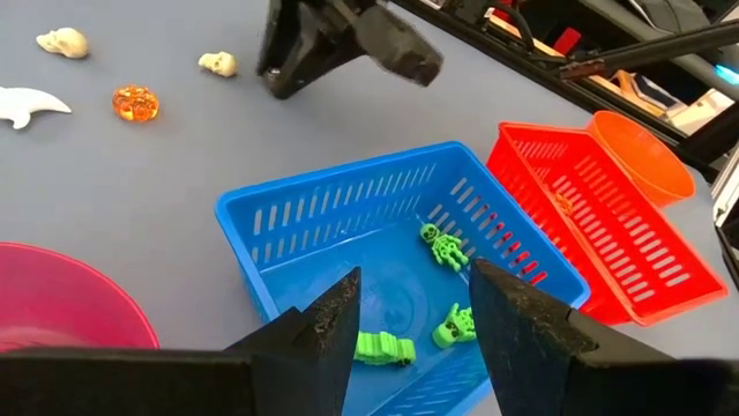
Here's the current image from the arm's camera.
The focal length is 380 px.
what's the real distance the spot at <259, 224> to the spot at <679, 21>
roughly 96 cm
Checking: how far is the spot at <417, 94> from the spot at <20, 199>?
roughly 30 cm
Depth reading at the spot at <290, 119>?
roughly 27 cm
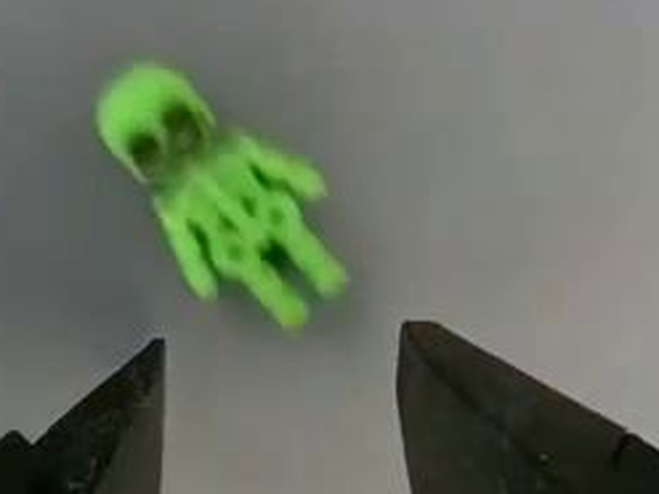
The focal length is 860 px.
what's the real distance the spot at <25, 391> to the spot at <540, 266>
roughly 7 cm
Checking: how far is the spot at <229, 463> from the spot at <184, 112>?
roughly 5 cm
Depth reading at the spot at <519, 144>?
roughly 12 cm
